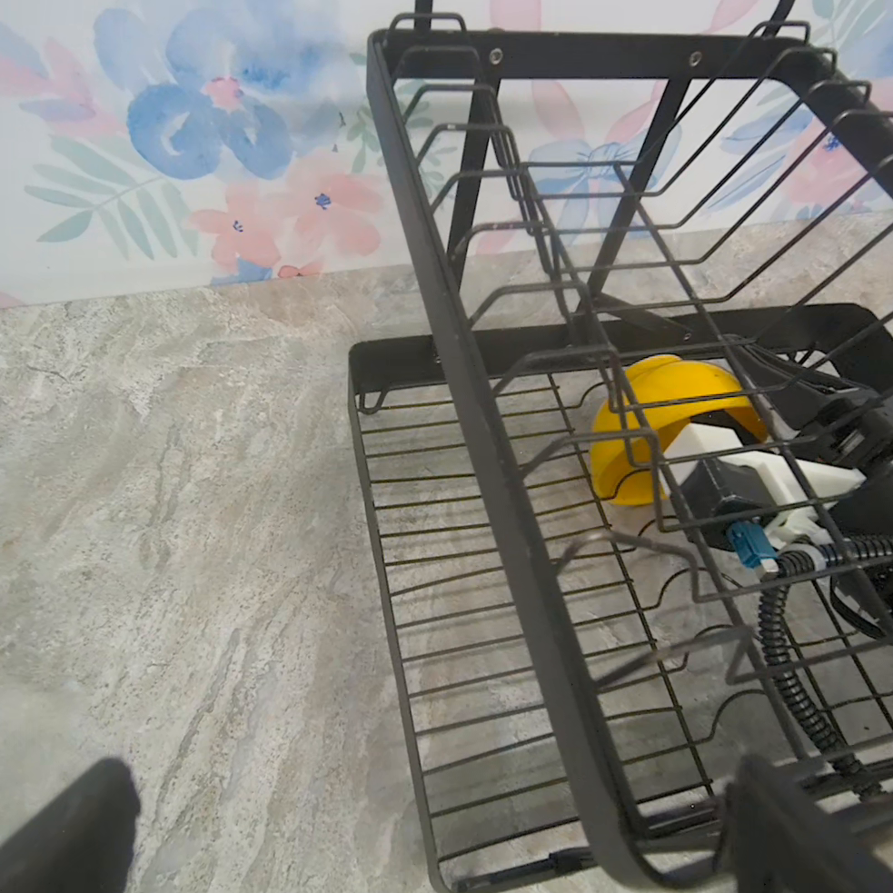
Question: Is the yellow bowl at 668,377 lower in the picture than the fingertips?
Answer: no

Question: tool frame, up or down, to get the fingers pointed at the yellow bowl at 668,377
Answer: down

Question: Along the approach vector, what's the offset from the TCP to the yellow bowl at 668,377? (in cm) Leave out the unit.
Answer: 27.2

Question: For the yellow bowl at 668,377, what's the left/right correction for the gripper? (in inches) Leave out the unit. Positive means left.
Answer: -5.6

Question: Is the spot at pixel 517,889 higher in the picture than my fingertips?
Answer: no

